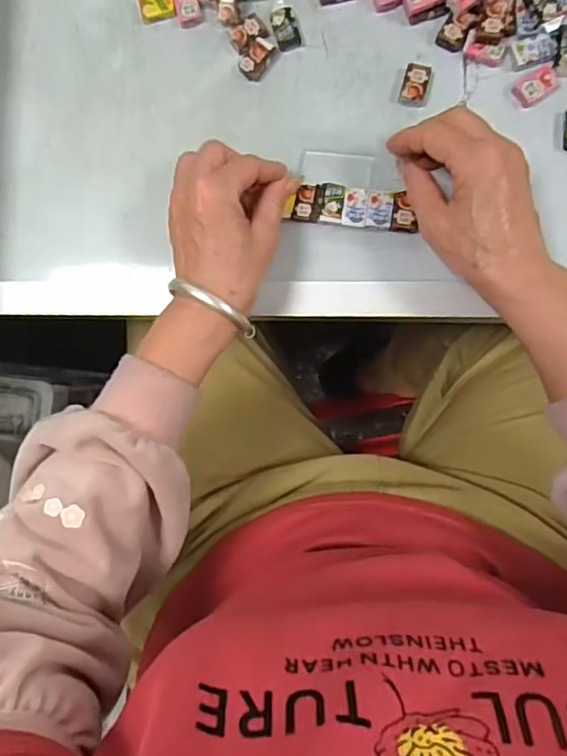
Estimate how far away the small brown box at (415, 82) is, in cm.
40.4
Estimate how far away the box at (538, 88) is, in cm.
39.3
